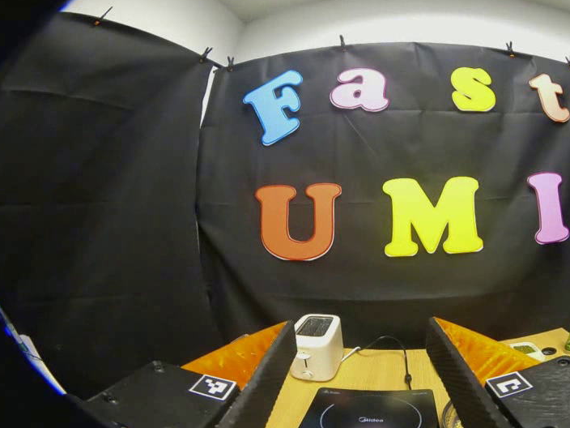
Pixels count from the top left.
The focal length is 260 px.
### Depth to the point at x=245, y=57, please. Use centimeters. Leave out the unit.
114.3

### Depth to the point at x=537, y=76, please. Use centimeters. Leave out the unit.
55.8

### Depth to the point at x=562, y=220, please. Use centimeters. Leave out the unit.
52.2

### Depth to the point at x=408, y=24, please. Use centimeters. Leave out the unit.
96.9

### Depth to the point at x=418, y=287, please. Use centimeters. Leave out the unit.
74.4

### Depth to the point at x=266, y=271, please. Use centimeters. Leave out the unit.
94.6

